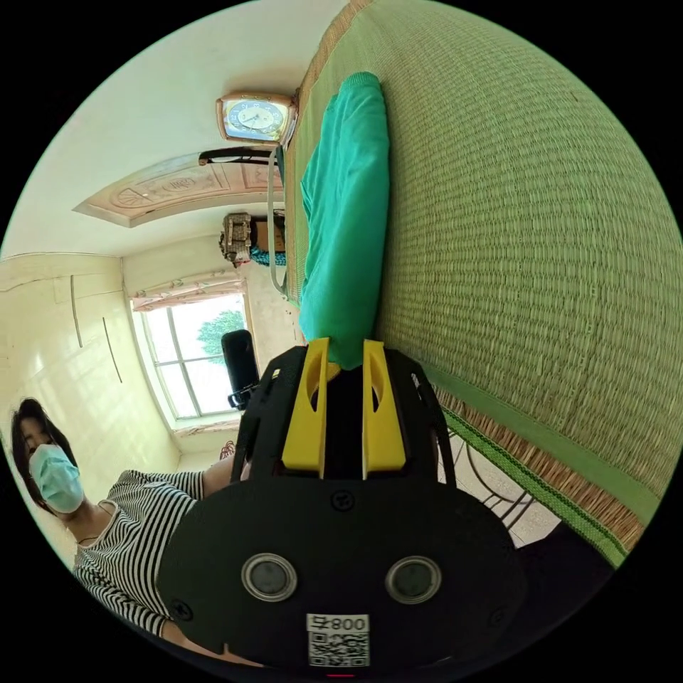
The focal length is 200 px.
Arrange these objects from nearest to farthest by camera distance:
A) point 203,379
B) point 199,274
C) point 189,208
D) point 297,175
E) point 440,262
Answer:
point 440,262
point 297,175
point 189,208
point 199,274
point 203,379

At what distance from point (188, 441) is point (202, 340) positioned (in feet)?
7.08

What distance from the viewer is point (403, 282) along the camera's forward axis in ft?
0.55

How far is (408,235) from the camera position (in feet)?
0.49

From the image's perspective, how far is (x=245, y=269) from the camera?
102.81 inches

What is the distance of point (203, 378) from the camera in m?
3.04

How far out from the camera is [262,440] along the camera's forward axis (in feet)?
0.21

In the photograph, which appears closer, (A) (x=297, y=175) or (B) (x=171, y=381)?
(A) (x=297, y=175)

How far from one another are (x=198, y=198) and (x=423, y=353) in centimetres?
240.6

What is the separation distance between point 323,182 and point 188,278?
121.64 inches

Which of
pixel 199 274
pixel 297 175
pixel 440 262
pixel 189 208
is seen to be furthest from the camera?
pixel 199 274

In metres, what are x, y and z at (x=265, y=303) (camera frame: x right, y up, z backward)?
(-1.213, 0.666, -2.906)

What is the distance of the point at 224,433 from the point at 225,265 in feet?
9.91

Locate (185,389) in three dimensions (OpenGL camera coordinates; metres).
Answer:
(-2.959, -0.797, -2.976)

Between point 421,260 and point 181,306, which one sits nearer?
point 421,260

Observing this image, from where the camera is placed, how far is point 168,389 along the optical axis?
2848 mm

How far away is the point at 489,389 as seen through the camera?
10.2 cm

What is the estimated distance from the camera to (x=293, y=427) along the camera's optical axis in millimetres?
70

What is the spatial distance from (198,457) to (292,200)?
15.058ft

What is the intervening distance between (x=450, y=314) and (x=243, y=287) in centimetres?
310.5

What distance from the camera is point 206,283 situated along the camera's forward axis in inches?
94.64

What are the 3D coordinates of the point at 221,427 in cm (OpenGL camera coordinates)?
(-230.5, -151.3, -316.6)
